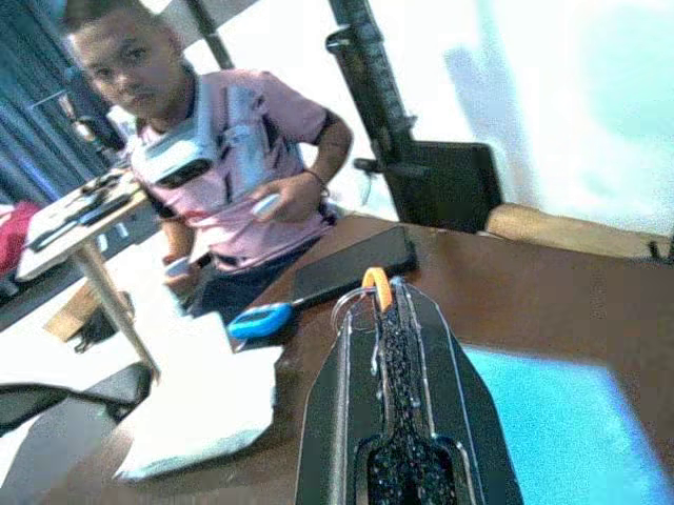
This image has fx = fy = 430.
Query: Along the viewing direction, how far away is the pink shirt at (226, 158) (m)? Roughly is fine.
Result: 0.91 m, roughly.
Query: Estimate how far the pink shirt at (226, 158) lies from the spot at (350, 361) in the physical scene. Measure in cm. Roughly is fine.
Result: About 89 cm.
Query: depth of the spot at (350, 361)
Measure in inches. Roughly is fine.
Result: 3 in from the camera.
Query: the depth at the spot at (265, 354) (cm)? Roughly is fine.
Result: 41 cm or so.
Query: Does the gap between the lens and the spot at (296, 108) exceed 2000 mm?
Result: Nope
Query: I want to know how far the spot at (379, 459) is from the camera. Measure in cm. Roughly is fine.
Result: Roughly 6 cm from the viewpoint.
